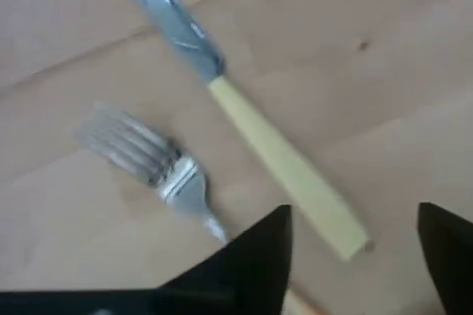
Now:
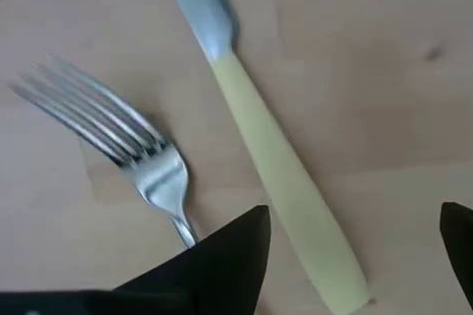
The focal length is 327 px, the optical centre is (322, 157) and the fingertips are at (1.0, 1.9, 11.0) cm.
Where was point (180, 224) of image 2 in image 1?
[207, 222]
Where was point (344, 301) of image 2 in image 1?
[348, 242]
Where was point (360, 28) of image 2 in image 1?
[310, 39]
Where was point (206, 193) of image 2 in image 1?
[224, 191]
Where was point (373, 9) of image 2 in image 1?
[316, 24]
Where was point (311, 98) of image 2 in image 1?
[287, 96]
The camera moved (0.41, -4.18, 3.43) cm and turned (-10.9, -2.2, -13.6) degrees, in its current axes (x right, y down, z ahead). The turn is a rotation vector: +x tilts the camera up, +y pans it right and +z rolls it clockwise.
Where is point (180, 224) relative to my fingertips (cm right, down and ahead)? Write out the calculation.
In image 1: (207, 222)
Lens distortion: small
Without the rotation = (207, 222) rotated by (10.9, 2.2, 13.6) degrees = (218, 133)
Shift in y = 133 - 224 = -91 px
Pixels from centre = 133 - 157 = -24 px
Depth = (focal length * move down - pixels from centre * move ahead) / shift = (327 * (-4.18) - (-24) * 3.43) / (-91) = (-1366.86 - (-82.32)) / (-91) = -1284.54 / (-91) = 14.1 cm
Right of the camera = (x - centre x) * depth / focal length = (180 - 322) * 14.1 / 327 = -6.1 cm
Down from the camera = (y - centre y) * depth / focal length = (224 - 157) * 14.1 / 327 = 2.9 cm
From the fingertips = (right, down, depth) - fingertips = (-6.1, 2.9, 14.1) - (1.0, 1.9, 11.0) = (-7.1, 1.0, 3.1) cm
Between the fingers? no
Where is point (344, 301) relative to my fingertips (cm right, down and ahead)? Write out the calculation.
In image 1: (348, 242)
Lens distortion: small
Without the rotation = (348, 242) rotated by (10.9, 2.2, 13.6) degrees = (347, 184)
Shift in y = 184 - 301 = -117 px
Pixels from centre = 184 - 157 = 27 px
Depth = (focal length * move down - pixels from centre * move ahead) / shift = (327 * (-4.18) - 27 * 3.43) / (-117) = (-1366.86 - 92.61) / (-117) = -1459.47 / (-117) = 12.5 cm
Right of the camera = (x - centre x) * depth / focal length = (344 - 322) * 12.5 / 327 = 0.8 cm
Down from the camera = (y - centre y) * depth / focal length = (301 - 157) * 12.5 / 327 = 5.5 cm
From the fingertips = (right, down, depth) - fingertips = (0.8, 5.5, 12.5) - (1.0, 1.9, 11.0) = (-0.2, 3.6, 1.5) cm
Between the fingers? no
